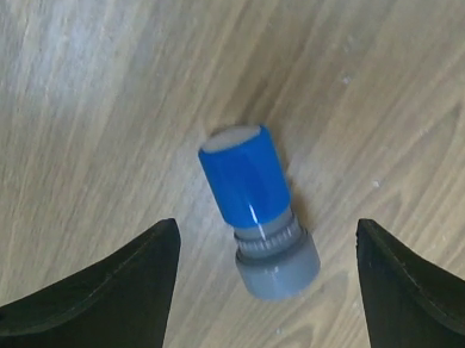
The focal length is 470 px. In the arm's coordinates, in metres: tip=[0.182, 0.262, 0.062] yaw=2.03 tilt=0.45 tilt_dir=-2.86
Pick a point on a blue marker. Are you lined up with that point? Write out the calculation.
Blue marker: pixel (277, 255)
Where the gripper would land: (262, 199)
Error right in the picture ≈ 0.005 m
Error up in the picture ≈ -0.024 m
Picture right, in the arm's axes = (cos(yaw), sin(yaw)) = (cos(2.03), sin(2.03)) = (-0.443, 0.896)
Picture up, in the arm's axes = (-sin(yaw), cos(yaw)) = (-0.896, -0.443)
Move = error right * picture right + error up * picture up = 0.005 * (-0.443, 0.896) + (-0.024) * (-0.896, -0.443) = (0.019, 0.015) m
New position = tip + move = (0.182, 0.262) + (0.019, 0.015) = (0.201, 0.277) m
Length of the move = sqrt(0.019^2 + 0.015^2) = 0.024 m
Lined up (within 0.02 m)? 0.024 >= 0.02, so no
